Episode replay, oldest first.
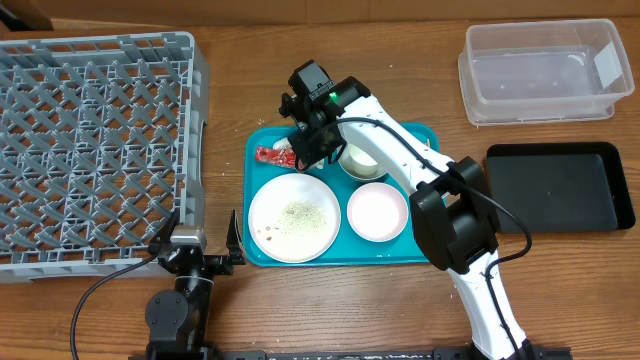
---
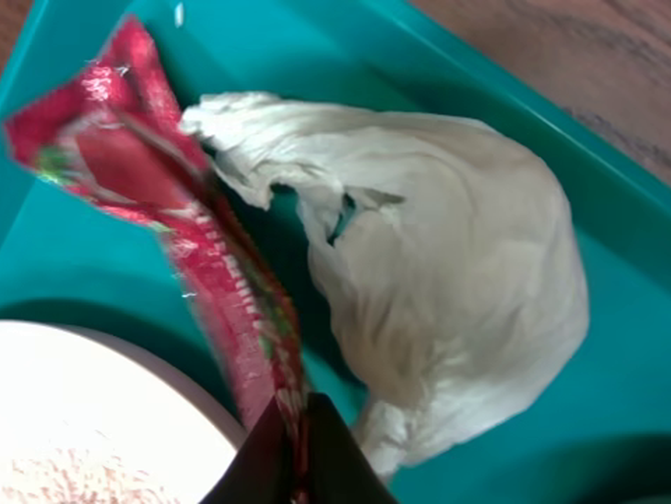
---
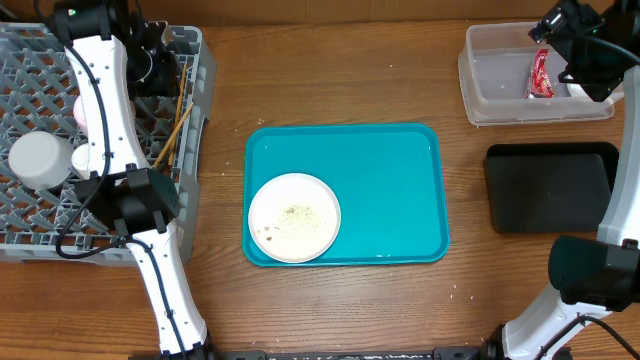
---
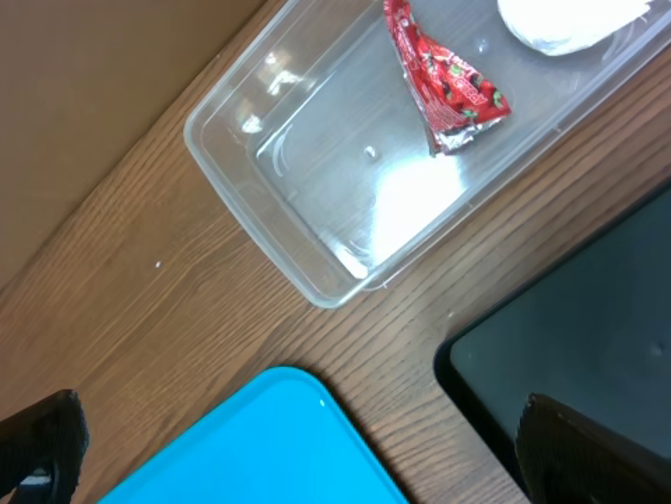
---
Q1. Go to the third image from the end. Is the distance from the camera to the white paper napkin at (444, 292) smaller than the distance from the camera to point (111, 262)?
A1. Yep

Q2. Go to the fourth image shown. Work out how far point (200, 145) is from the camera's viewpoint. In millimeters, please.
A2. ~352 mm

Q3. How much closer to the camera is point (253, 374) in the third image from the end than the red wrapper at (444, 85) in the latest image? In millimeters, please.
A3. 258 mm

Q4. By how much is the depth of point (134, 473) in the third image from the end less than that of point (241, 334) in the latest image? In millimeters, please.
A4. 295 mm

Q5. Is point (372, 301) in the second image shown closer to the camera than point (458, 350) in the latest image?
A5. Yep

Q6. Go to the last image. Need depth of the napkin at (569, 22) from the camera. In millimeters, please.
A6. ~339 mm

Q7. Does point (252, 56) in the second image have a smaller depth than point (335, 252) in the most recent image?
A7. Yep

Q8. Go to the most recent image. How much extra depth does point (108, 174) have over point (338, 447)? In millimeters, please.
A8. ~73 mm

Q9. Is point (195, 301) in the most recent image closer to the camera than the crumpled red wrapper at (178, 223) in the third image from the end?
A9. Nope

